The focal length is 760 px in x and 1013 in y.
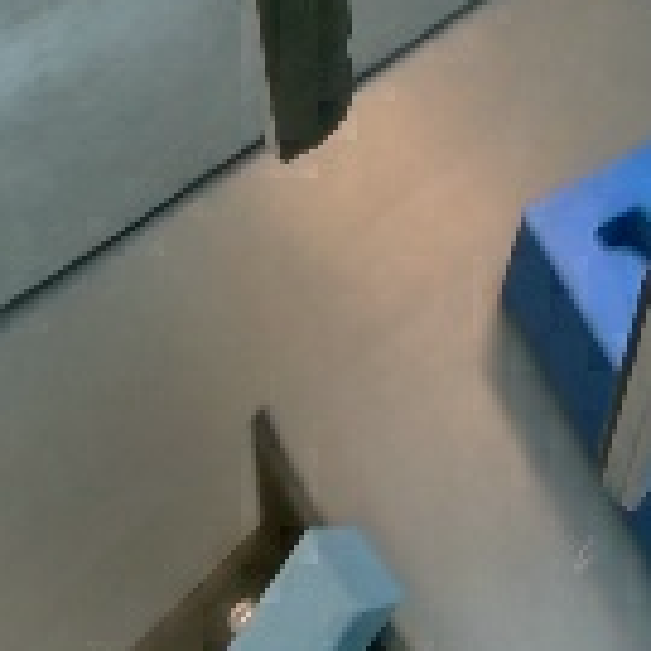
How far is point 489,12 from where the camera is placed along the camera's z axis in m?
0.490

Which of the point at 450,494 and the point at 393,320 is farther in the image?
the point at 393,320

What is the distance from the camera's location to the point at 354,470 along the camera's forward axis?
0.344 meters

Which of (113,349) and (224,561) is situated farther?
(113,349)

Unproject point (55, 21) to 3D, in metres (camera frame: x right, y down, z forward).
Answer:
(-0.124, -0.105, 0.378)

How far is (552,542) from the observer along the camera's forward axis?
329mm

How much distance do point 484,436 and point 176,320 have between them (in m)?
0.155

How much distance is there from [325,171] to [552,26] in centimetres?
17.9

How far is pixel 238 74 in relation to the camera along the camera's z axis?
0.419 meters

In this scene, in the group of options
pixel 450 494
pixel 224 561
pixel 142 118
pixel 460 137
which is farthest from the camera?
pixel 460 137

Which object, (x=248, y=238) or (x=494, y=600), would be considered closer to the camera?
(x=494, y=600)

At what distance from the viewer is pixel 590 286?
33.0 centimetres

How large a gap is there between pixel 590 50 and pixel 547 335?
19.3 centimetres

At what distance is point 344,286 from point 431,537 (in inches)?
4.36

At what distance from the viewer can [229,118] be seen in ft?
1.370

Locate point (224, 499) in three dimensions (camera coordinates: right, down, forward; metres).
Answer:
(-0.044, 0.058, 0.336)

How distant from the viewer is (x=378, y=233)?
0.406 m

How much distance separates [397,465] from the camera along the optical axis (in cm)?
34.5

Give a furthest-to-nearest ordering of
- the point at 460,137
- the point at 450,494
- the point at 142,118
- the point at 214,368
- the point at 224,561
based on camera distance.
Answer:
the point at 460,137 → the point at 142,118 → the point at 214,368 → the point at 450,494 → the point at 224,561

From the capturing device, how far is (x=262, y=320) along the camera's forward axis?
379 mm

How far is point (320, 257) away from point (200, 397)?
0.085 meters

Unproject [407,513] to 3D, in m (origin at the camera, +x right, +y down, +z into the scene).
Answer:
(0.037, 0.064, 0.335)

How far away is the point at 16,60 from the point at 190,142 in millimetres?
83
